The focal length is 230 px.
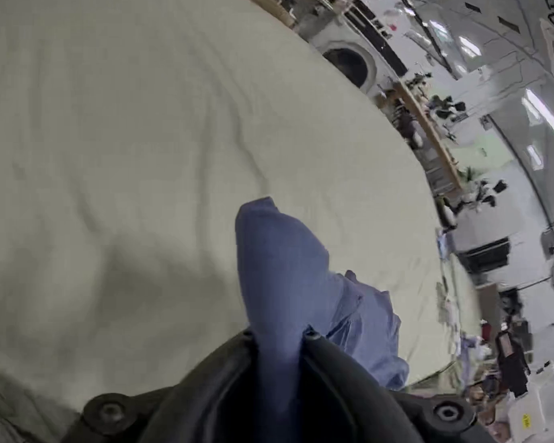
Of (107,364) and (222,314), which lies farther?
(222,314)

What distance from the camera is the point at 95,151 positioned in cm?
16.4

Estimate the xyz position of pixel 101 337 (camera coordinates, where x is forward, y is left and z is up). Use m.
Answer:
(0.129, 0.136, -0.091)

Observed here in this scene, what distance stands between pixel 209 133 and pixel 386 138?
2.800ft

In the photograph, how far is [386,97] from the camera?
1.43 metres

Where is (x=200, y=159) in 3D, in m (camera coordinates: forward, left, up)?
(0.240, 0.085, 0.069)

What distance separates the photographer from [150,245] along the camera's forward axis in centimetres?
18.0

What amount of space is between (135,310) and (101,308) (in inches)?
1.13

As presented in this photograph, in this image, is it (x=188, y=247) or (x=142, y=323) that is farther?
(x=188, y=247)

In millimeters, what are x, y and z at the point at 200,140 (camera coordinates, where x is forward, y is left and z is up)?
(248, 90, 94)

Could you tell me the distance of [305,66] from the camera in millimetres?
591

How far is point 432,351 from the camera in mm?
492

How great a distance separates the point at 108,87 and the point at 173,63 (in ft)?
0.37

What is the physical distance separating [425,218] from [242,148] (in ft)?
2.81

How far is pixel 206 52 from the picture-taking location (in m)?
0.31

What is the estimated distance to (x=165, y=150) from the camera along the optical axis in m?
0.21

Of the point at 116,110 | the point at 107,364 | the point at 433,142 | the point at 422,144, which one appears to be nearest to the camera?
the point at 107,364

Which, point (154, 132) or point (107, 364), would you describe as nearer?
point (107, 364)

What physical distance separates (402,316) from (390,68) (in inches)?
57.19

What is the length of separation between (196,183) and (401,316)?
18.17 inches

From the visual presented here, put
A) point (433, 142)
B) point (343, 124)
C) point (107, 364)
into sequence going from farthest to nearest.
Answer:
1. point (433, 142)
2. point (343, 124)
3. point (107, 364)

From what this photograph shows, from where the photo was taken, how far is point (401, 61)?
3.547 ft

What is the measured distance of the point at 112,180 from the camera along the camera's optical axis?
0.561ft
